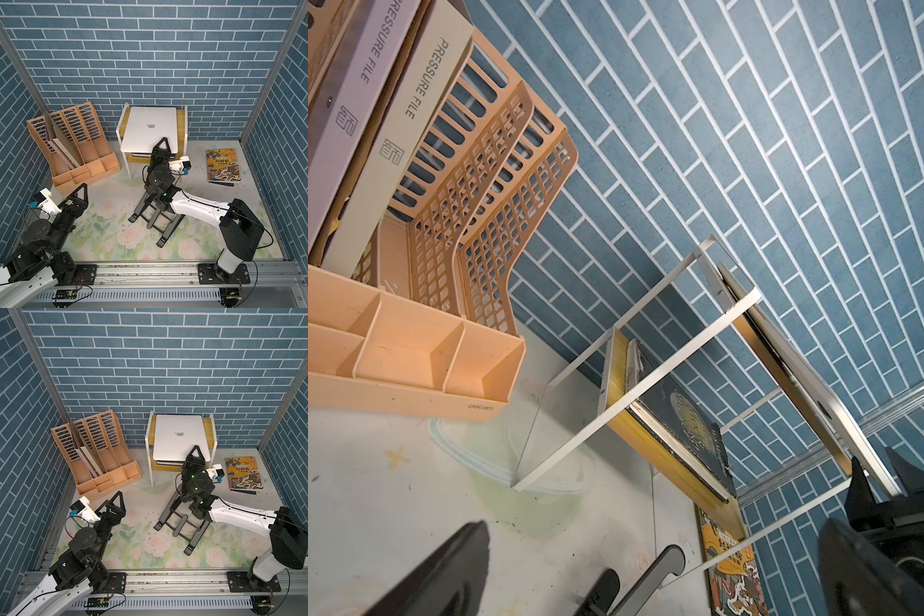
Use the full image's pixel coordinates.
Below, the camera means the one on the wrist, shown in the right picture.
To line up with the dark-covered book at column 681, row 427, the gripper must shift right.
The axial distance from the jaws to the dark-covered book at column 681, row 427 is 11.0 in.
